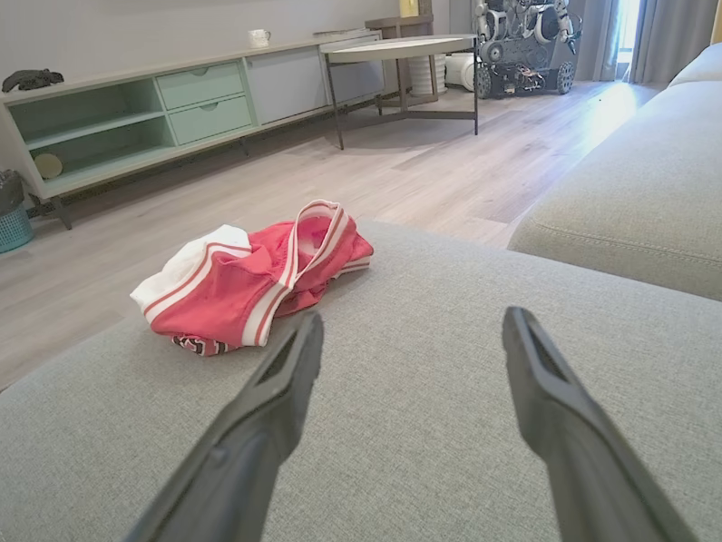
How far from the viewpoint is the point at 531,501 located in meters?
0.22

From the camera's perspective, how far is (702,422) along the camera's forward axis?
24.1cm

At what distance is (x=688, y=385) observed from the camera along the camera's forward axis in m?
0.27

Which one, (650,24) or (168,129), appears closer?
(168,129)

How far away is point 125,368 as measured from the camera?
408mm

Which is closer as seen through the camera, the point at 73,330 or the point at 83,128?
the point at 73,330

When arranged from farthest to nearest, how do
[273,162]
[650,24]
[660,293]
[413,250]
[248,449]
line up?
[650,24] > [273,162] > [413,250] > [660,293] > [248,449]

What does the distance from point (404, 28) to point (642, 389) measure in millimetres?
3081

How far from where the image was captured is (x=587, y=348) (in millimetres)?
314

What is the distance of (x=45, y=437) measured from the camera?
36.0 centimetres

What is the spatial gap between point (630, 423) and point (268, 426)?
0.26 meters

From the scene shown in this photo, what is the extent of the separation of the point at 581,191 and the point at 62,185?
74.47 inches

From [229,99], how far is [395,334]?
2.14 metres

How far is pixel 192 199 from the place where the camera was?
197.7cm

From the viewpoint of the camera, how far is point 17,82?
5.601 feet

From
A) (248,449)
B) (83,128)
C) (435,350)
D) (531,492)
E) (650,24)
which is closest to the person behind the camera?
(248,449)

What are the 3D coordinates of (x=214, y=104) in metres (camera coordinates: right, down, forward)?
(-0.675, -0.768, 2.164)

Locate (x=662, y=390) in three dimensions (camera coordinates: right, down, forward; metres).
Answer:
(0.195, 0.077, 0.266)

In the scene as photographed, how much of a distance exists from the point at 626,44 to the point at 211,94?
2890 millimetres

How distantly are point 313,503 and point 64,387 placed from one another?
278 millimetres

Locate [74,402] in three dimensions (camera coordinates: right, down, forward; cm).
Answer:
(-23.6, 10.9, 38.4)

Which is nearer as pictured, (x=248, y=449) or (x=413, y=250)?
(x=248, y=449)

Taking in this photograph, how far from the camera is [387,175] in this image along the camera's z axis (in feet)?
6.35
